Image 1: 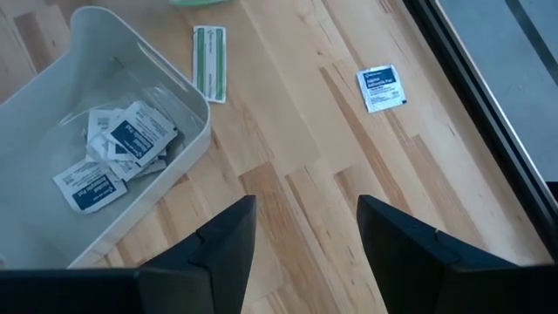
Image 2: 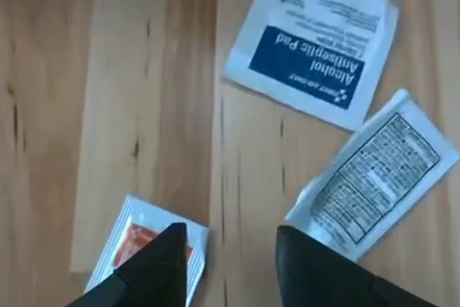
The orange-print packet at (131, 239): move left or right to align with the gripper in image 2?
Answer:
right
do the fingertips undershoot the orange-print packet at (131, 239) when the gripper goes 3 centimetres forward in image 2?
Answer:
No.
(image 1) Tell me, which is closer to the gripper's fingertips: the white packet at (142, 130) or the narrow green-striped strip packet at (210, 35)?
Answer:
white packet
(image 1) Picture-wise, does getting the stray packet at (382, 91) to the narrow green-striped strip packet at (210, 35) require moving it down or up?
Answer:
up
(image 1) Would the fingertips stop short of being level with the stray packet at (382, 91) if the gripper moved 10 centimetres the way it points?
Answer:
Yes.
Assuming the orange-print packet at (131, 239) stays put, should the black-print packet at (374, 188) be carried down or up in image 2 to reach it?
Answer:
down
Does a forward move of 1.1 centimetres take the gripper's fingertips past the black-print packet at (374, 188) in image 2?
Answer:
No.
